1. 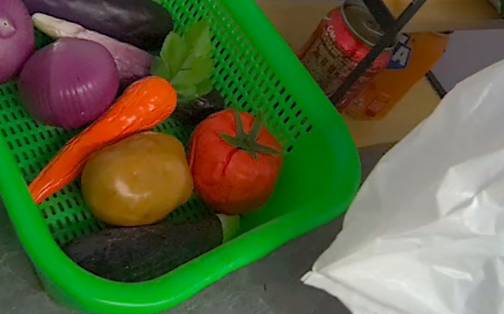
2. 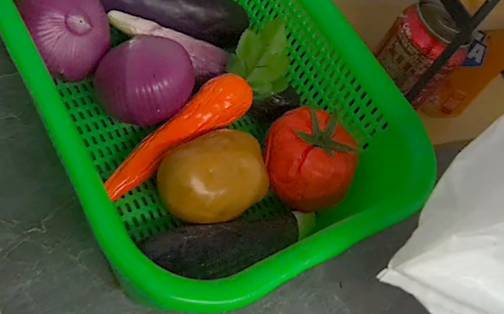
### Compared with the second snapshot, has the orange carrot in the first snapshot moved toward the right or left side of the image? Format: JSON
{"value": "left"}

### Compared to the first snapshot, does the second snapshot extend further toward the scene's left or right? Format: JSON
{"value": "left"}

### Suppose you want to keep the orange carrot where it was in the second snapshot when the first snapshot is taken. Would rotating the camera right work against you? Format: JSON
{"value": "yes"}

